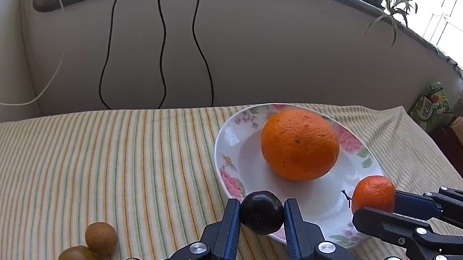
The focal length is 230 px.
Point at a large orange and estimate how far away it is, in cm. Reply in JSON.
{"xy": [300, 144], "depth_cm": 18.1}
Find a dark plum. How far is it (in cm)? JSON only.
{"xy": [262, 212], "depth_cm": 10.8}
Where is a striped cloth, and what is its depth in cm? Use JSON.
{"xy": [102, 160], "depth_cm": 17.7}
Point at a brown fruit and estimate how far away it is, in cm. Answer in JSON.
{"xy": [101, 238], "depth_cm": 11.7}
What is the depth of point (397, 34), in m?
0.47
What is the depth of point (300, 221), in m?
0.10
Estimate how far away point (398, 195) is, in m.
0.15
